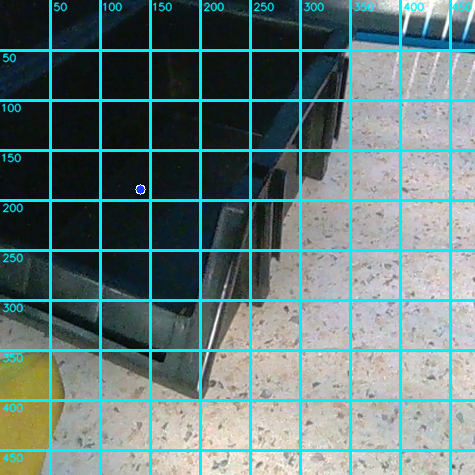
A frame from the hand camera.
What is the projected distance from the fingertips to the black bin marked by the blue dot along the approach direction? 162 millimetres
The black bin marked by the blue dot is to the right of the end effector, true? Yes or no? no
